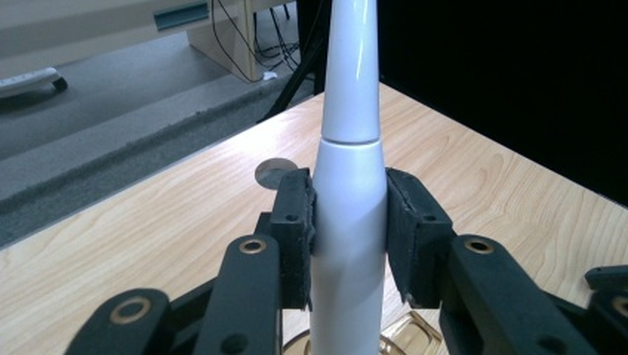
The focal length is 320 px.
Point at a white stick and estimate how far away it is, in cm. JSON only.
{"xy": [350, 173], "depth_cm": 8.9}
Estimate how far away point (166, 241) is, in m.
0.292
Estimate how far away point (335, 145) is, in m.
0.090
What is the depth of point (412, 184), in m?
0.094
